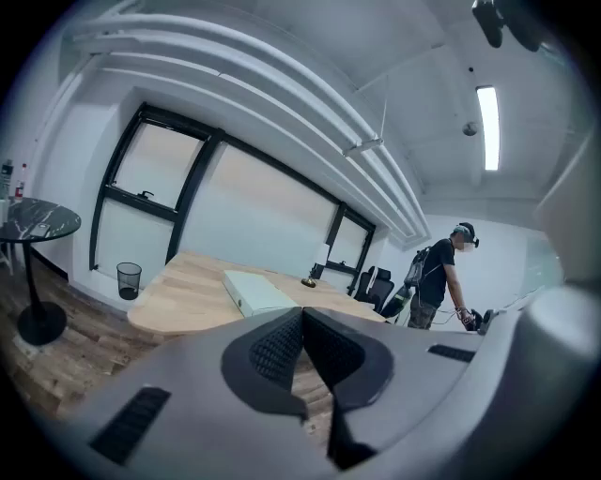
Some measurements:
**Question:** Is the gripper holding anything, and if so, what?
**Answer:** No, nothing

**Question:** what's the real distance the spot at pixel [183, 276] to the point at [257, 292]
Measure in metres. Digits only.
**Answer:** 0.35

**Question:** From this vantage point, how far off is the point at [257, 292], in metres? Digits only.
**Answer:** 0.56

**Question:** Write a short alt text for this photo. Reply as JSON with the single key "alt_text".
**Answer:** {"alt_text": "Wide-angle view from a gripper camera of a white room with a wooden table, black-framed windows and a person wearing a backpack"}

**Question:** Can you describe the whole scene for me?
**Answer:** This is a fisheye view of a white room with pipes along the ceiling, black-framed windows and a wood-look floor. A light wooden table with a flat, pale box on it stands beyond the gripper's dark jaws, with a small round black table and a mesh wastebasket to the left. On the right, a person in dark clothes with a backpack and something on their head is leaning slightly forward, near some black chairs.

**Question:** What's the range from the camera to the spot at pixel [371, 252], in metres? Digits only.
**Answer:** 2.17

